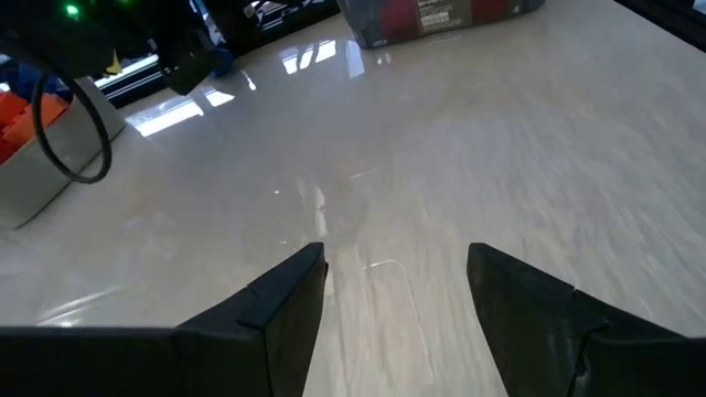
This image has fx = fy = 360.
Between point <46, 296> and point <594, 137>, the one closer to the camera is point <594, 137>.
Between point <665, 116> and point <288, 41>, the one closer to the camera is point <665, 116>.
Between point <158, 159> and point <628, 270>, the one closer to the camera is point <628, 270>.
The distance of point <594, 137> from point <665, 116> is about 1.5 inches.
Point <546, 35> lies at roughly 10.9 inches from the camera.
The real-world distance between point <46, 296> and point <288, 41> is approximately 14.2 inches.
As the crow flies, point <546, 35> to point <158, 159> is 14.8 inches.
